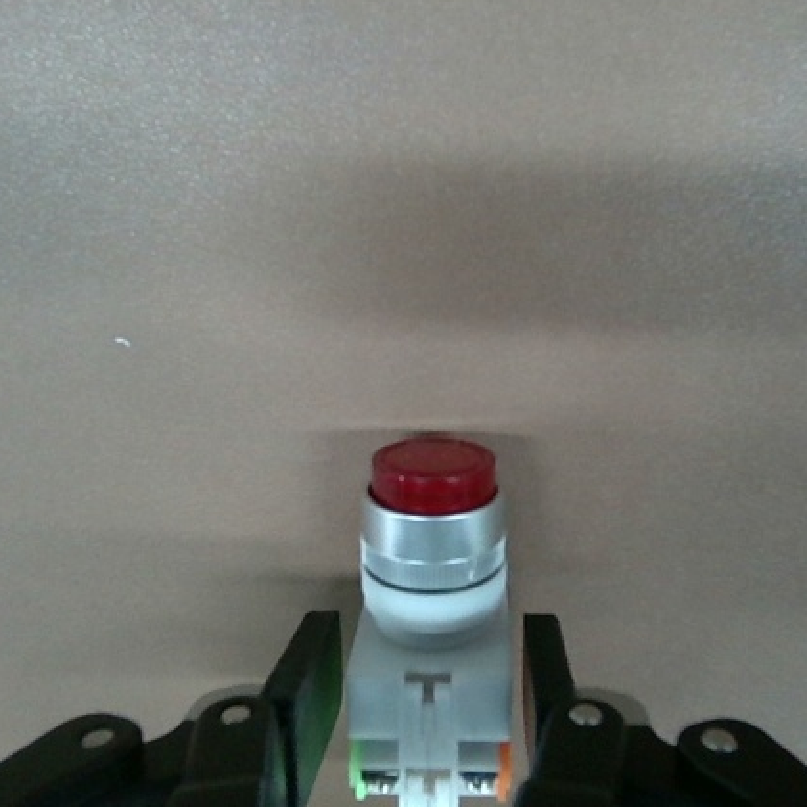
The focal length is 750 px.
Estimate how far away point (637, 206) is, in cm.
14.4
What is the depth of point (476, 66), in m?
0.135
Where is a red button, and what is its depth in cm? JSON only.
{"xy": [432, 507], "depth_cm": 13.3}
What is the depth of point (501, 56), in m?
0.134
